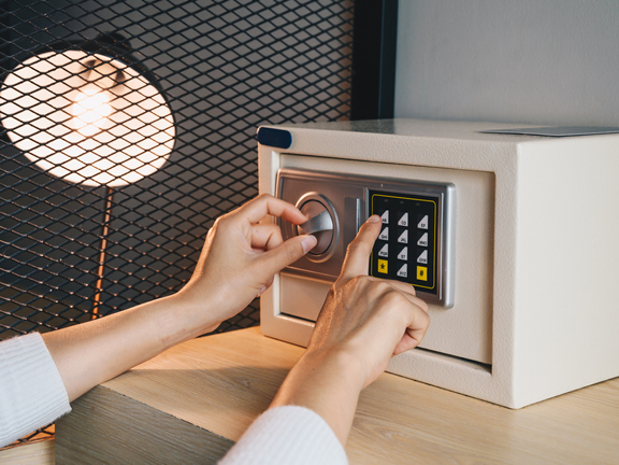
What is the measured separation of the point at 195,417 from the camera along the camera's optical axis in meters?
0.59

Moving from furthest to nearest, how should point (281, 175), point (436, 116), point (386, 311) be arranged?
1. point (436, 116)
2. point (281, 175)
3. point (386, 311)

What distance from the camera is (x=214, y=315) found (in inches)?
28.6

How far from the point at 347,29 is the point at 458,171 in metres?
0.52

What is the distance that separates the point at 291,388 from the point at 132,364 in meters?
0.26

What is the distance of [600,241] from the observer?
2.14 ft

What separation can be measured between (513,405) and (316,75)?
64 cm

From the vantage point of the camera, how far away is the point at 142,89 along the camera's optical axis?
874 mm

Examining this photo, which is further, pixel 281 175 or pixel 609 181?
pixel 281 175

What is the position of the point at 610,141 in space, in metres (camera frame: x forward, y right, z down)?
(0.65, 0.30, -0.09)

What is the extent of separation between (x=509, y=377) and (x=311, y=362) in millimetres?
199

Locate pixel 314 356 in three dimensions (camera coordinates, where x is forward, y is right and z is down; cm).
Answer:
(55, 0, 10)

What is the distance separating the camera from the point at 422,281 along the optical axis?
2.18ft

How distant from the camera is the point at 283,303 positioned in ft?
2.71

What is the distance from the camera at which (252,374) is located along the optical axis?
709 millimetres

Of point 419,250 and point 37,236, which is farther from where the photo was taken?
point 37,236

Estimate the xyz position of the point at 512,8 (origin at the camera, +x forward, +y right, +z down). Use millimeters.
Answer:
(863, 266, -294)

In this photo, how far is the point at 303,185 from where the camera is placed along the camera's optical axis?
2.51 feet

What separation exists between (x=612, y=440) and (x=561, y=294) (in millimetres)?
137

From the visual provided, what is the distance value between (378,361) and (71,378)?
1.04 feet

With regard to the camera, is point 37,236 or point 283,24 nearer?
point 283,24

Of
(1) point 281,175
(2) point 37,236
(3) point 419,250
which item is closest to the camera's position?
(3) point 419,250

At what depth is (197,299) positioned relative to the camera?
718 millimetres
